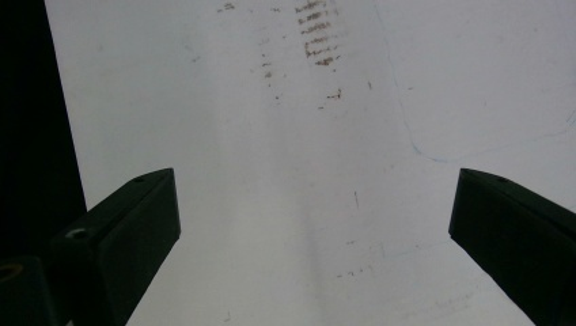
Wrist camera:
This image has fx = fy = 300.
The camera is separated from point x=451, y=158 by 27.6 cm.
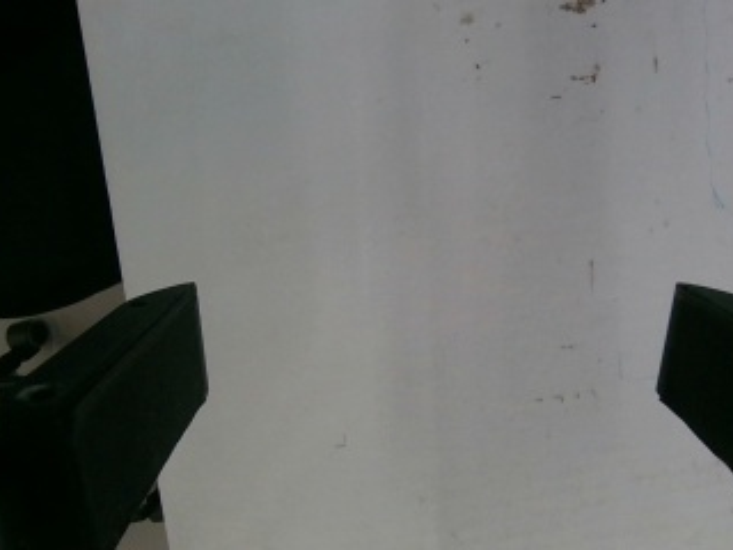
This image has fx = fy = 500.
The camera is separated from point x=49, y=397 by 6.2 cm.
